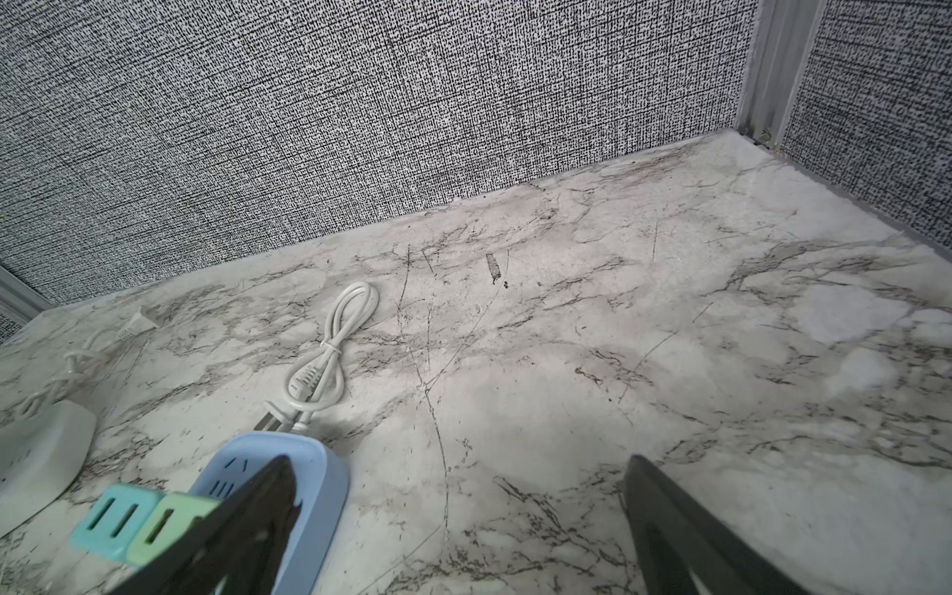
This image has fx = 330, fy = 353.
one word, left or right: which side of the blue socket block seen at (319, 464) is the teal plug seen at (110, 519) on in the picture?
left
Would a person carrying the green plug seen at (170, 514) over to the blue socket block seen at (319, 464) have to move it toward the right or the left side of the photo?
right
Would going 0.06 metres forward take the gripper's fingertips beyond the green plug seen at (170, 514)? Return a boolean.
True
